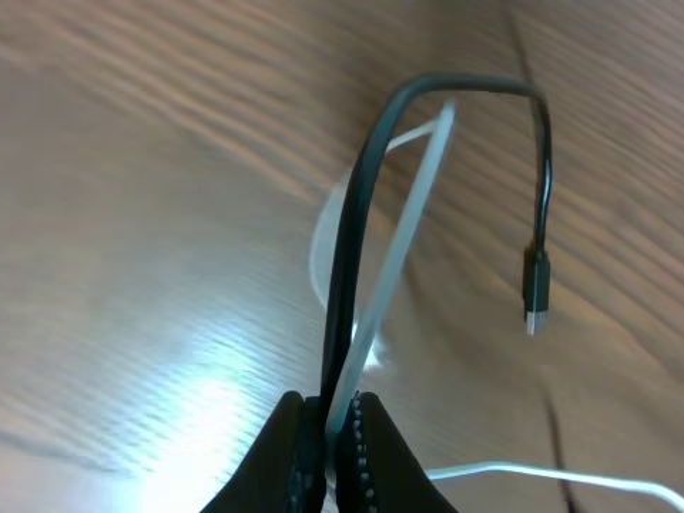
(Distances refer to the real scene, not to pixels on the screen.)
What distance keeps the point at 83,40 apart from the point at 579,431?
34.5cm

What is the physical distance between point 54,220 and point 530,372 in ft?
0.90

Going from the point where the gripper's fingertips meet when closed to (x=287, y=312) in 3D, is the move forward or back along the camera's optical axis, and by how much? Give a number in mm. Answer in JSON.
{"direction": "forward", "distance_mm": 157}

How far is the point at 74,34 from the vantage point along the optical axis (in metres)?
0.24

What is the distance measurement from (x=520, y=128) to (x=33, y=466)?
1.070 feet

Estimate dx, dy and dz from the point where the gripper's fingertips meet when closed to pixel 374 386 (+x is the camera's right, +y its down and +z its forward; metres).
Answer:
(0.021, 0.038, 0.162)

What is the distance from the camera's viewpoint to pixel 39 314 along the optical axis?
24.5 cm

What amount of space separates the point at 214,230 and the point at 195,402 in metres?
0.10

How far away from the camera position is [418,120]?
0.815ft

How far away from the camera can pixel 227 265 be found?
0.815ft

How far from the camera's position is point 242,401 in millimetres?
254

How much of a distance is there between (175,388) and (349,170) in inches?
5.98

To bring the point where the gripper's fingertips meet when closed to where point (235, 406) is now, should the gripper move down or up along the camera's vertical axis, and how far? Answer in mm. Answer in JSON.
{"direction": "down", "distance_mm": 49}

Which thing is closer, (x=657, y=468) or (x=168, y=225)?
(x=168, y=225)

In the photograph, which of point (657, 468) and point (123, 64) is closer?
point (123, 64)

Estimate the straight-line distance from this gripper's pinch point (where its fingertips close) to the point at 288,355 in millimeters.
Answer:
162

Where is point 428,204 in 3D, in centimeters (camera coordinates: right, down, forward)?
(4.6, -2.8, 25.1)

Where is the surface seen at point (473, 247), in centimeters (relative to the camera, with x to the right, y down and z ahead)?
(7.2, -0.5, 25.4)

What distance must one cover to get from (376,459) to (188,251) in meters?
0.20

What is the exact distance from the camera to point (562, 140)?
252 millimetres

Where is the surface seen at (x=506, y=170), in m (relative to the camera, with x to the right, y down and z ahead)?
(0.089, -0.047, 0.252)

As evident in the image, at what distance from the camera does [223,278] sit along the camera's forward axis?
0.816 feet

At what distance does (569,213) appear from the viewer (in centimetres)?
25.5

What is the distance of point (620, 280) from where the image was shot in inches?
10.21
